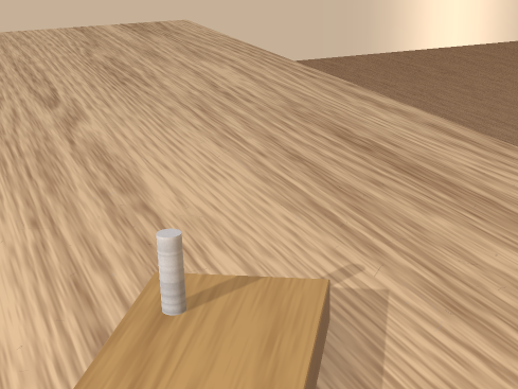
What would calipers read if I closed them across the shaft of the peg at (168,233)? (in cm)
Approx. 1 cm.
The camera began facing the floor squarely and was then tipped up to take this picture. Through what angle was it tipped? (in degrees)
Approx. 72°.
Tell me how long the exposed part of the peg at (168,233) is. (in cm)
Approx. 4 cm.
